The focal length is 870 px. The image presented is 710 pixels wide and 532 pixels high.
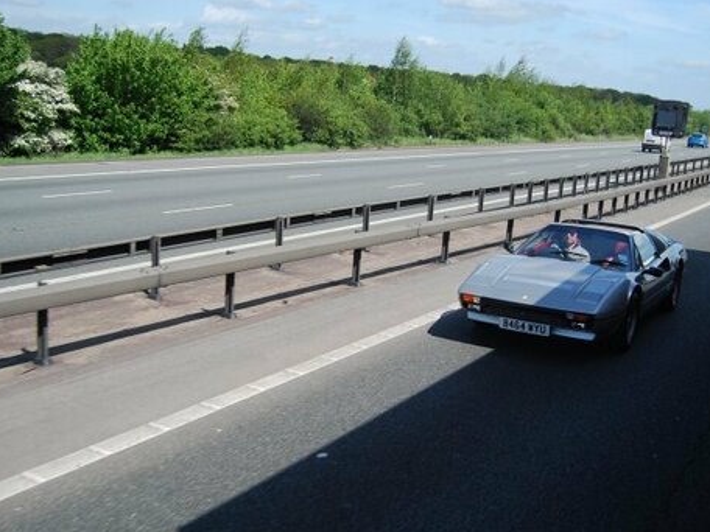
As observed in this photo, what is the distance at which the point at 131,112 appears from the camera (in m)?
36.1

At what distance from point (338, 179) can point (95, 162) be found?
8.78 meters

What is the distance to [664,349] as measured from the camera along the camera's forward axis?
31.6 ft

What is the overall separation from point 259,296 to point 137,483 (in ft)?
19.0

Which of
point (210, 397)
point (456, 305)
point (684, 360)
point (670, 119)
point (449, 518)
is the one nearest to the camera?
point (449, 518)

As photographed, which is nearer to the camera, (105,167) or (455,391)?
(455,391)

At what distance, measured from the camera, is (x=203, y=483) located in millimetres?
5558

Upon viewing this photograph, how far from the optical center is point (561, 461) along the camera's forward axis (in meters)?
6.26

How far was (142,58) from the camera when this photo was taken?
3619 centimetres

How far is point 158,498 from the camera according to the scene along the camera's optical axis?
17.4 ft

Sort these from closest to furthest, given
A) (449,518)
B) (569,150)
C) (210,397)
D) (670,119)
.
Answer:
(449,518)
(210,397)
(670,119)
(569,150)

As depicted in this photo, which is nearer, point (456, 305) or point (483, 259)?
point (456, 305)

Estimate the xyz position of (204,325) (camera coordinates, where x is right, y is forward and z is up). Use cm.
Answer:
(-164, 956, -66)

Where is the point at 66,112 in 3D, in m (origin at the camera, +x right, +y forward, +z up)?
(-11.18, 34.18, 5.94)

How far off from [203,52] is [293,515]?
45.6 meters

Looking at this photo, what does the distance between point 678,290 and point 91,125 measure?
28236mm

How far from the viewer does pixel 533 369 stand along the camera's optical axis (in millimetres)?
8570

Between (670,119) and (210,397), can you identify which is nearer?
(210,397)

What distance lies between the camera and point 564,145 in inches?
3104

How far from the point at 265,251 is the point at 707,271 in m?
8.64

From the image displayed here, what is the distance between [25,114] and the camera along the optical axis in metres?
31.9

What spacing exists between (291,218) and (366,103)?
41281mm

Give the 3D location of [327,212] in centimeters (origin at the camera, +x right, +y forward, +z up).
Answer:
(-50, 1625, 100)
